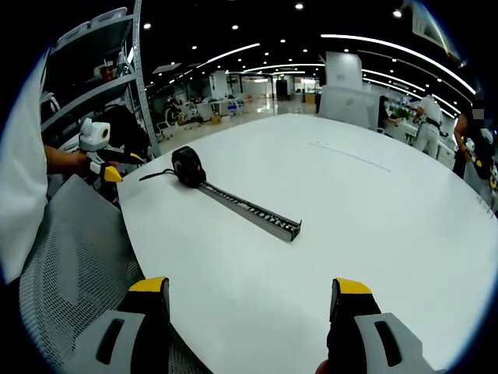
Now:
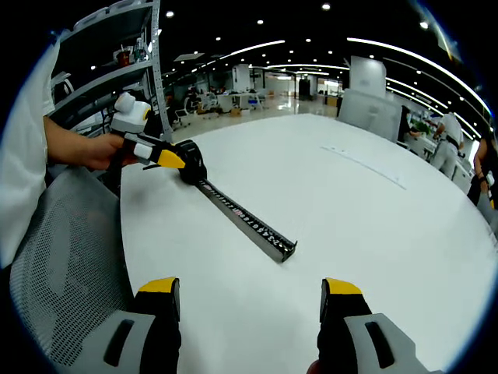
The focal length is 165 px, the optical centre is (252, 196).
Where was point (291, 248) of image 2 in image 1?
[297, 228]
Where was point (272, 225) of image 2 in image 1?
[276, 212]
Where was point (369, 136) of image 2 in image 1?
[350, 128]
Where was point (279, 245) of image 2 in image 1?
[286, 226]
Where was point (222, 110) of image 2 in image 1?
[203, 118]
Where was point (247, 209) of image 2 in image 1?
[251, 201]
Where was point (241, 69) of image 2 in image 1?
[218, 76]
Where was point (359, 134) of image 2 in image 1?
[341, 127]
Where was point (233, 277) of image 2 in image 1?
[251, 260]
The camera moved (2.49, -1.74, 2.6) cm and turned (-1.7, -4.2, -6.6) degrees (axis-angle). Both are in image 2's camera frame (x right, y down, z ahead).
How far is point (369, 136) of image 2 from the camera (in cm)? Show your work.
In image 1: (350, 128)
Lens distortion: too large to triangulate
Depth ≈ 53.7 cm
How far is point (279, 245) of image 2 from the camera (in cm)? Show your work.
In image 1: (286, 226)
Lens distortion: small
Corrected for the turn = (286, 226) rotated by (1.7, 4.2, 6.6) degrees = (295, 226)
Shift in y = 226 - 245 = -19 px
Pixels from centre = 226 - 196 = 30 px
Depth = (focal length * move down - pixels from centre * move ahead) / shift = (165 * (-1.74) - 30 * 2.6) / (-19) = (-287.1 - 78) / (-19) = -365.1 / (-19) = 19.2 cm
